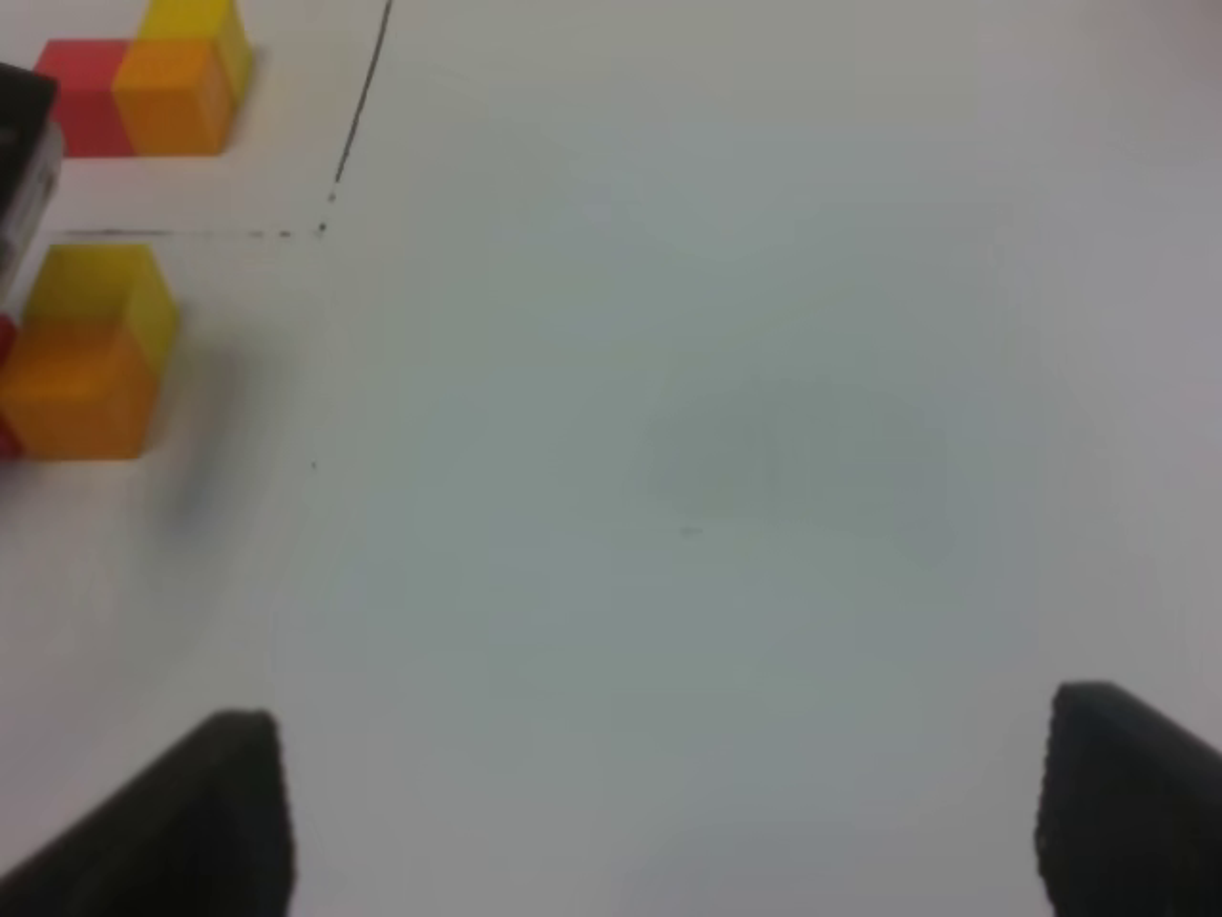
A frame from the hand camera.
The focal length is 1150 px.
Vertical direction in the photo, the red cube seen at [83, 65] to the yellow cube seen at [90, 285]: down.
To sit at the horizontal centre of the frame, the yellow cube seen at [90, 285] should move right.
In image terms, the vertical direction the orange block seen at [172, 90] must move to reach the yellow cube seen at [90, 285] is down.
The direction the orange block seen at [172, 90] must move sideways to be horizontally centred in the image is right.
